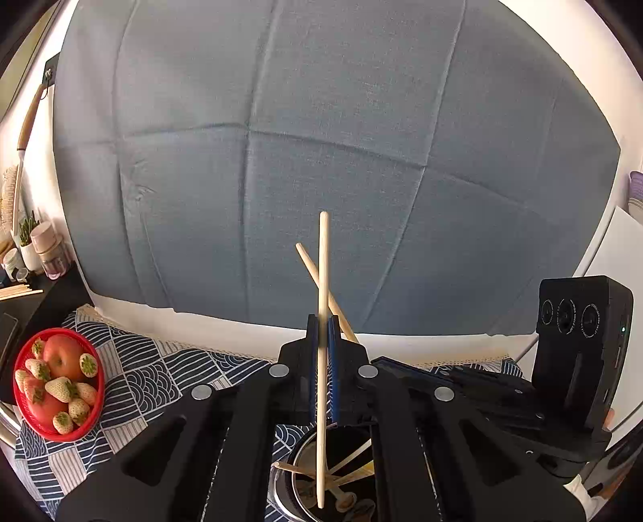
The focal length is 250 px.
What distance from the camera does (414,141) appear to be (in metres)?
0.25

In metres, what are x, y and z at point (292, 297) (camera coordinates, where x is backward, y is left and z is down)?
(-0.373, 0.043, 0.055)

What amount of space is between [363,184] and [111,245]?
40.4 cm

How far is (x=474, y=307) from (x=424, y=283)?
0.514 feet

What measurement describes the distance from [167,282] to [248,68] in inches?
13.11

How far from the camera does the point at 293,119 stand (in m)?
0.23

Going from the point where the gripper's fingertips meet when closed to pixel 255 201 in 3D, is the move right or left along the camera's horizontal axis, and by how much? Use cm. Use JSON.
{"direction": "left", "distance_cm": 7.7}

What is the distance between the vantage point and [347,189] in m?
0.28

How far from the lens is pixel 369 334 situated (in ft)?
1.44

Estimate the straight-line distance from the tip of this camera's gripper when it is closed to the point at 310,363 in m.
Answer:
0.05

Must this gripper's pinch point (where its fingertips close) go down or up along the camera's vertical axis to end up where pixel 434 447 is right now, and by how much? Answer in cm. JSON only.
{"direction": "down", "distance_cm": 1.9}

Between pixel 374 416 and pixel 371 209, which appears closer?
pixel 374 416

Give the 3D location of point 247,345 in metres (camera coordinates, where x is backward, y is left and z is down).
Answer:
(-0.383, 0.121, 0.139)

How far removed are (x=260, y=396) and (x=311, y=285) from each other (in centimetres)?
29.3

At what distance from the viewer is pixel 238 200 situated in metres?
0.28

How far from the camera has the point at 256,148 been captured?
244mm

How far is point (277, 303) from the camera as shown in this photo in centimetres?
38.0

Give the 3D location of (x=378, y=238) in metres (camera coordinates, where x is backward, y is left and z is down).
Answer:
(-0.317, -0.075, -0.030)

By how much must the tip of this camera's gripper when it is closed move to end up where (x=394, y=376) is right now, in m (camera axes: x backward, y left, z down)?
(0.056, -0.025, 0.004)

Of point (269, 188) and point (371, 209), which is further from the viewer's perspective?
point (371, 209)

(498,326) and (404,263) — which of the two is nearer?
(404,263)

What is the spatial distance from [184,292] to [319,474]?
34.6cm

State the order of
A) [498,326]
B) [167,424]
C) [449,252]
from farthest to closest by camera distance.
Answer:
[498,326] > [449,252] > [167,424]

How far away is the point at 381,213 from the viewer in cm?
29.7

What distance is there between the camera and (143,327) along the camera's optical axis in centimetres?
35.7

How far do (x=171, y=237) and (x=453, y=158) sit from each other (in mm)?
388

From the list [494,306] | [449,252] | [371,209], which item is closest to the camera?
[371,209]
